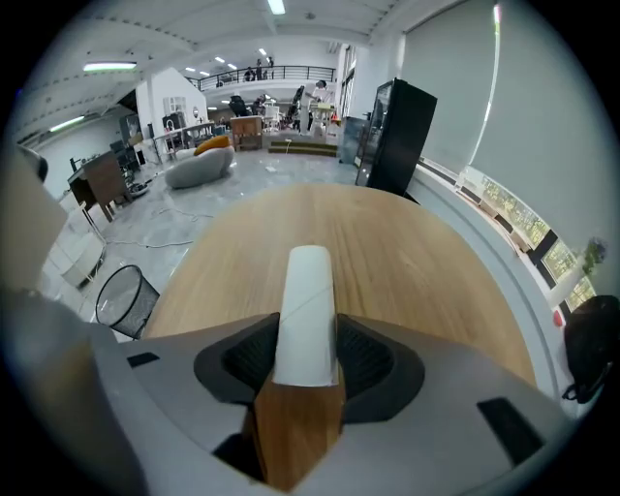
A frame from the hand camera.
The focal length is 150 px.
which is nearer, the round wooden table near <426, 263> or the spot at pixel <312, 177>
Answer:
I'd say the round wooden table near <426, 263>.
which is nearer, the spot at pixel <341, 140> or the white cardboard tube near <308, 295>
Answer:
I'd say the white cardboard tube near <308, 295>.
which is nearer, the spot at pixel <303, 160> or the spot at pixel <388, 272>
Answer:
I'd say the spot at pixel <388, 272>.
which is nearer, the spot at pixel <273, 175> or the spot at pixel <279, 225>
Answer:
I'd say the spot at pixel <279, 225>.
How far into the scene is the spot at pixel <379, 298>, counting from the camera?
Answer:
132 mm or so.
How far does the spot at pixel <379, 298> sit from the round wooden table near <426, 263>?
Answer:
~106 mm
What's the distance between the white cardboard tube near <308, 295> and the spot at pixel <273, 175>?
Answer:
1774 mm
